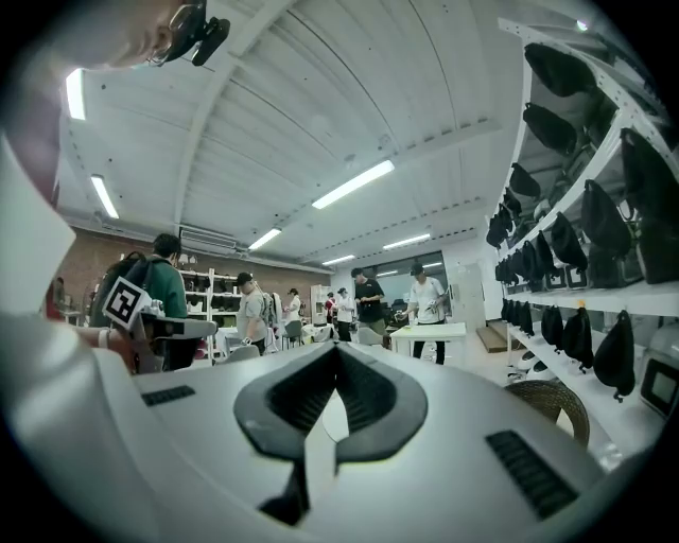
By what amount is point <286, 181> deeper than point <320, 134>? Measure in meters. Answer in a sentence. The difference in camera distance, point <286, 181> minus point <320, 134>, is 0.81 meters.
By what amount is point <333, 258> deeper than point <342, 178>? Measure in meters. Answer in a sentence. The difference in camera distance, point <333, 258> minus point <342, 178>, is 2.94 meters.
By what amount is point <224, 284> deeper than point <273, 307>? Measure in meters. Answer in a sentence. The difference in camera distance, point <224, 284> minus point <273, 307>, is 1.20 meters.
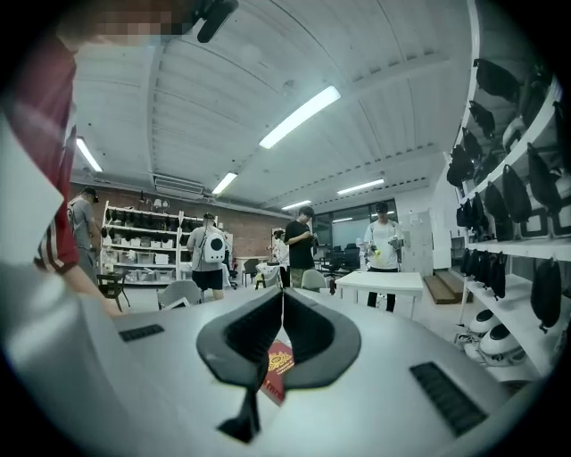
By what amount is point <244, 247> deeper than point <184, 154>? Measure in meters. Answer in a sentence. The difference in camera distance, point <244, 247> minus point <184, 154>, is 2.60 meters.
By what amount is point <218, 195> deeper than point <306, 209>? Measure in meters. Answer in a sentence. The difference in camera distance, point <218, 195> minus point <306, 209>, is 1.90 meters.
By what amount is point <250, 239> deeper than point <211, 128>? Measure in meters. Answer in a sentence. The difference in camera distance, point <250, 239> minus point <211, 128>, is 3.26 meters.
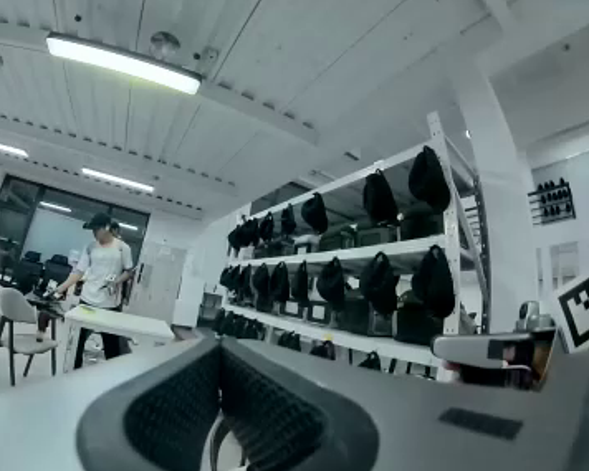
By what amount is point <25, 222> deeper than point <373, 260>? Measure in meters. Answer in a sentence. The difference in camera distance, point <25, 222> minus point <373, 260>, is 1.86 meters.
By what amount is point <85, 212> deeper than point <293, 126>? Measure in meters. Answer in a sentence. The difference in camera distance, point <85, 212> minus point <293, 126>, is 1.42 meters.
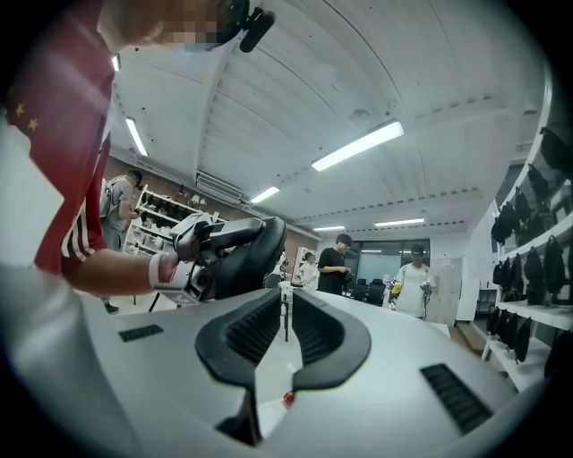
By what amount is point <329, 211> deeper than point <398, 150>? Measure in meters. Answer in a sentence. The difference in camera distance, point <329, 211> minus point <398, 150>, is 2.49 meters.
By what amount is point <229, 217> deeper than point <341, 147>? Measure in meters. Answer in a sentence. The difference in camera distance, point <229, 217> minus point <341, 147>, is 2.89 meters.
